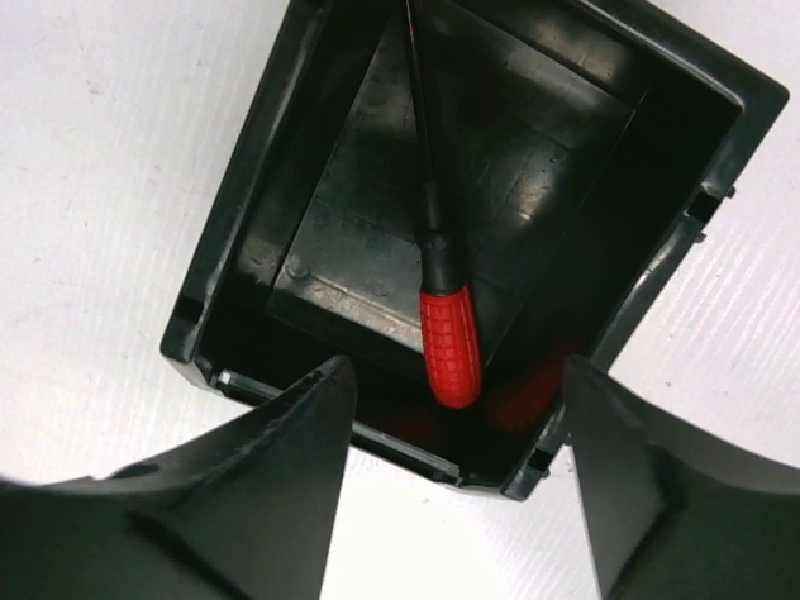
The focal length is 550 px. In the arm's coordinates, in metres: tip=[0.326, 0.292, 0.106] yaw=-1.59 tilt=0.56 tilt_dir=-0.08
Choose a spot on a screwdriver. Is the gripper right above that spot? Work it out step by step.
Screwdriver: at (447, 318)
Going straight down, the gripper lands at: (456, 292)
Gap right in the image: about -0.004 m
Gap up in the image: about -0.010 m
Image right, in the arm's axes = (cos(yaw), sin(yaw)) = (cos(-1.59), sin(-1.59)) = (-0.019, -1.000)
Image up, in the arm's axes = (-sin(yaw), cos(yaw)) = (1.000, -0.019)
Move = gap right * image right + gap up * image up = -0.004 * (-0.019, -1.000) + (-0.010) * (1.000, -0.019) = (-0.010, 0.004) m
Target = tip + move = (0.326, 0.292) + (-0.010, 0.004) = (0.316, 0.296) m
Distance to move = sqrt((-0.010)^2 + 0.004^2) = 0.011 m
Lined up (within 0.02 m)? 0.011 < 0.02, so yes
